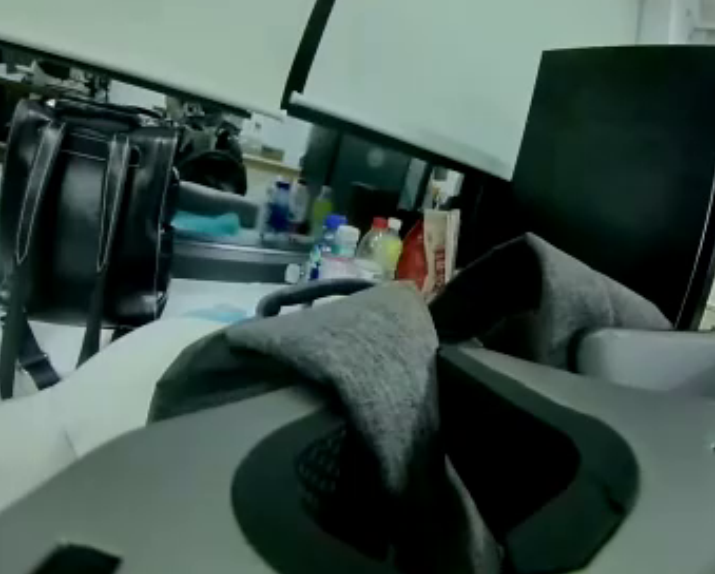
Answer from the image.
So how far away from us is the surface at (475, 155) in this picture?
From the viewpoint of this photo, the surface at (475, 155) is 76.5 cm away.
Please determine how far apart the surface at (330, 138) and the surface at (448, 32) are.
Between the surface at (330, 138) and the surface at (448, 32), the distance is 69.8 cm.
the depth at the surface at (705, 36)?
The distance between the camera and the surface at (705, 36) comes out to 104.2 cm.
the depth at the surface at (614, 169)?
Along the camera's viewing axis, the surface at (614, 169) is 36.9 cm out.
